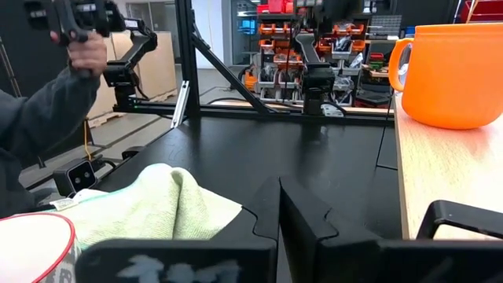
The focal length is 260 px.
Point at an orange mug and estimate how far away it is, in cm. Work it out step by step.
Position in the image: (453, 89)
Endpoints: (446, 25), (446, 127)
Size in pixels = 127 - 25 = 102 px
Physical size ~ 9.1 cm
Depth = focal length * physical size / size in pixels = 260 * 9.1 / 102 = 23.2 cm
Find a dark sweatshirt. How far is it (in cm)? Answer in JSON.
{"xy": [41, 118], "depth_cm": 46.4}
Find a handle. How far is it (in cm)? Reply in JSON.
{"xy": [402, 42], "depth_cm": 28.4}
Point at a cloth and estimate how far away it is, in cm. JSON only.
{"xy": [165, 208], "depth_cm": 25.9}
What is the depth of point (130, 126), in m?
3.06
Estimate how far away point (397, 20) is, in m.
3.25
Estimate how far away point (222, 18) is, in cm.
475.1
